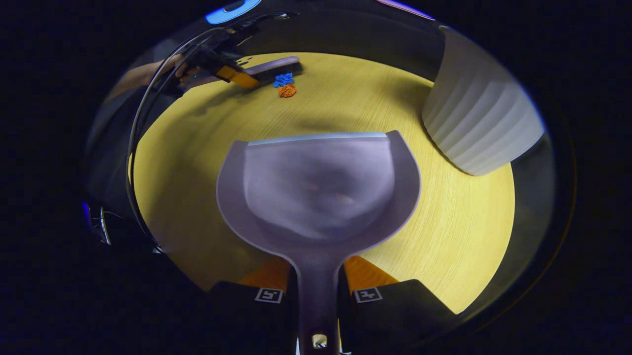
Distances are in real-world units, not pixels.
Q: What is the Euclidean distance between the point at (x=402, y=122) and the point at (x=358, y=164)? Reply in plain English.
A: ~13.9 cm
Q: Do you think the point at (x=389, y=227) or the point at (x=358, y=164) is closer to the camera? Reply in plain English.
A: The point at (x=389, y=227) is closer.
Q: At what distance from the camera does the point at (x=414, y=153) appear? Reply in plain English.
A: Its depth is about 19.3 cm.
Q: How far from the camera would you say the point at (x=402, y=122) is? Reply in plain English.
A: Estimated at 21.5 cm.
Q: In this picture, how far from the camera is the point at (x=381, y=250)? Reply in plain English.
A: Roughly 14.9 cm from the viewpoint.
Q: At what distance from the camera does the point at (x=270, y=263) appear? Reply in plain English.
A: Its depth is about 10.9 cm.
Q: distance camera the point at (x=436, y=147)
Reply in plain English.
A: Its depth is about 19.4 cm.
